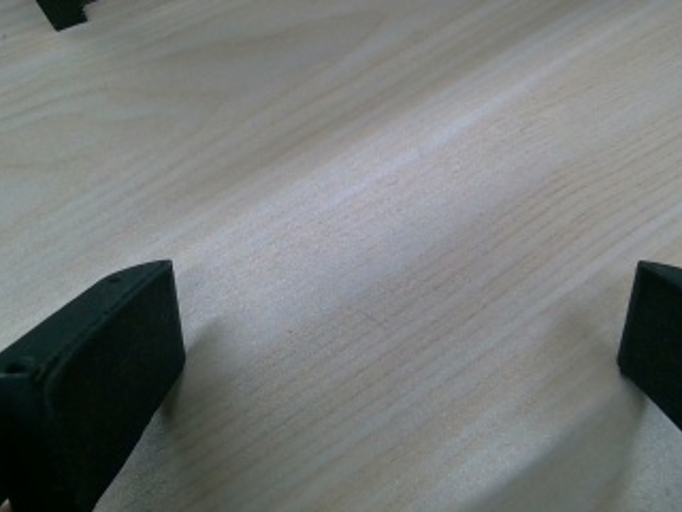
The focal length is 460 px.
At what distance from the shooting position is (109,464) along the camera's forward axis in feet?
0.22

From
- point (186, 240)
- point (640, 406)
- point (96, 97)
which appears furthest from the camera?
point (96, 97)

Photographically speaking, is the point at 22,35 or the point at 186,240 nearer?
the point at 186,240

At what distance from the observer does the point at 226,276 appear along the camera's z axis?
0.12m

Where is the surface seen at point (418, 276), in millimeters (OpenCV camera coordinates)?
(19, 5, 113)

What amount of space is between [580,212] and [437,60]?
0.06 m

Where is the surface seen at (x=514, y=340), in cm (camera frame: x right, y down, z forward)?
(4.0, 2.0, 10.5)

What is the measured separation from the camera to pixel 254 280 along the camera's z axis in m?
0.12

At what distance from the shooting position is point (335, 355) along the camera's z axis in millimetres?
106

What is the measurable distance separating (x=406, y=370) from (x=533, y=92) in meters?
0.09

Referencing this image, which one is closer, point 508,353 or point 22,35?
point 508,353

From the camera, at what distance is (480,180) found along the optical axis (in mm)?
123

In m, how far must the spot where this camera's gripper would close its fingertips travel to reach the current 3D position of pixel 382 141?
0.04

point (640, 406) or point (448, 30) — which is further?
point (448, 30)

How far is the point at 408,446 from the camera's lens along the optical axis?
97mm

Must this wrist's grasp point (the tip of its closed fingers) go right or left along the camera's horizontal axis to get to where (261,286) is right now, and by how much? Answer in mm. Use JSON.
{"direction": "left", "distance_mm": 34}

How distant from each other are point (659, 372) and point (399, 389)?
50 mm

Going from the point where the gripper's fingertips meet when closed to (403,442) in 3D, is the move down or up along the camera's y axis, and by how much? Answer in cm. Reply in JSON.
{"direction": "down", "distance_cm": 3.2}

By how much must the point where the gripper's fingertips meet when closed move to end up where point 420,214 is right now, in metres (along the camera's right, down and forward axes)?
(0.006, -0.018, 0.007)

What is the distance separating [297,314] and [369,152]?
50 mm

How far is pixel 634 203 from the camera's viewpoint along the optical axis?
118mm

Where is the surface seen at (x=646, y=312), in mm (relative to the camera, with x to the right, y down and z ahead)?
(54, 10, 79)

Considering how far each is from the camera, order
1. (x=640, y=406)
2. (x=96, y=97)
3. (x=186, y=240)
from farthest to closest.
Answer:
(x=96, y=97) → (x=186, y=240) → (x=640, y=406)

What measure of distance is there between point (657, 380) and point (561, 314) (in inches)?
1.17

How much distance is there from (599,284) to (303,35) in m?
0.11

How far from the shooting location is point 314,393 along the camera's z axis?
103 mm

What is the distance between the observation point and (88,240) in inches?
4.77
